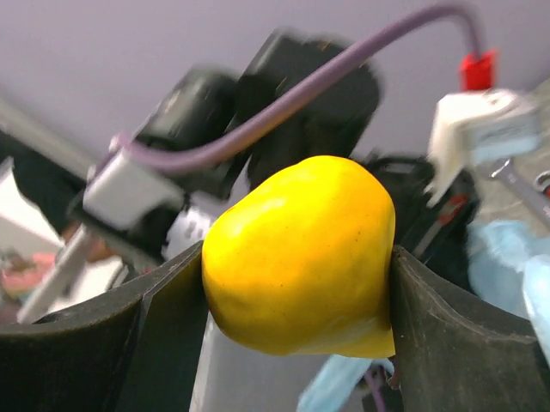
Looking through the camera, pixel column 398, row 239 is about 227 mm away.
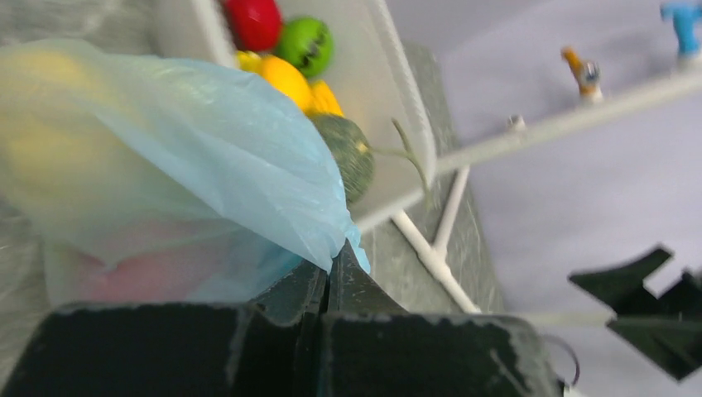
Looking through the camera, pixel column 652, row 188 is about 700 mm away.
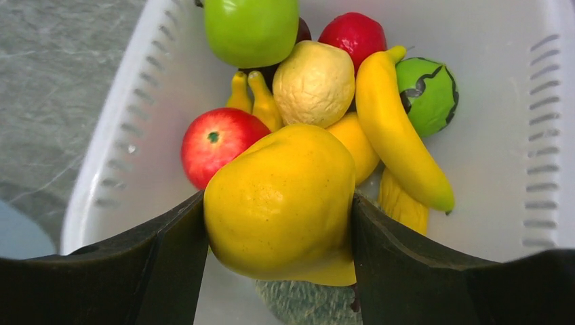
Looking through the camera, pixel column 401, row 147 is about 239 mm away.
